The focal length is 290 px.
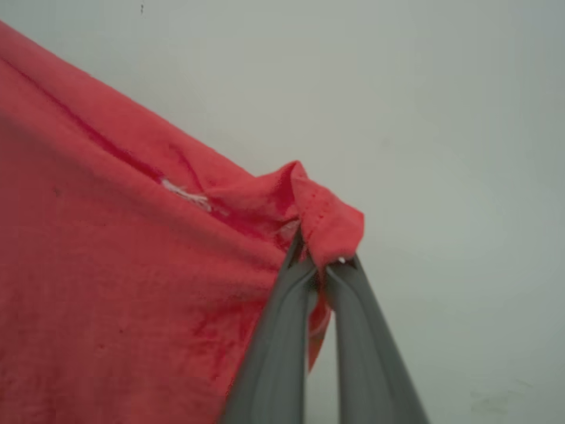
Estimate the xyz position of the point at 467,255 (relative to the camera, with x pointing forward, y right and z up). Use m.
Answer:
(0.358, 0.246, -0.058)

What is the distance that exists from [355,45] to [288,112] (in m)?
0.117

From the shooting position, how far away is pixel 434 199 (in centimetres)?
35.2

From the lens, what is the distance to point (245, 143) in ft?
1.288

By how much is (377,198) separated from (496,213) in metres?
0.152

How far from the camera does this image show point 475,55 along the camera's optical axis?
31.8 centimetres

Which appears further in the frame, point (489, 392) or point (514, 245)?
point (489, 392)

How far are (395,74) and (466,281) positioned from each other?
0.291m

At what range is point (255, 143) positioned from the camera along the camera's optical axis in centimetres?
39.0

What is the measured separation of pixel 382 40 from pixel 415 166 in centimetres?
16.0

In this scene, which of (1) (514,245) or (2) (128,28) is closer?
(1) (514,245)

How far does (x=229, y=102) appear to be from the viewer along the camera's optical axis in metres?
0.387

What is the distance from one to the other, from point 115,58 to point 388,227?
43.3cm

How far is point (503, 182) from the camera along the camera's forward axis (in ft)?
1.072

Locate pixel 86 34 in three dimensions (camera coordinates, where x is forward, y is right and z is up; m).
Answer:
(0.415, -0.269, 0.244)

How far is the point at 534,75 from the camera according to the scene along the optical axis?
1.004 feet

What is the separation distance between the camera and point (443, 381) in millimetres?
415

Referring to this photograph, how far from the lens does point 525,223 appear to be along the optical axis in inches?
12.97

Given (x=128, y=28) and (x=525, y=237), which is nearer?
(x=525, y=237)

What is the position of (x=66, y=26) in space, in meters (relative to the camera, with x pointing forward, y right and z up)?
(0.420, -0.299, 0.258)

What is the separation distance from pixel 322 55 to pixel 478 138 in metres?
0.221
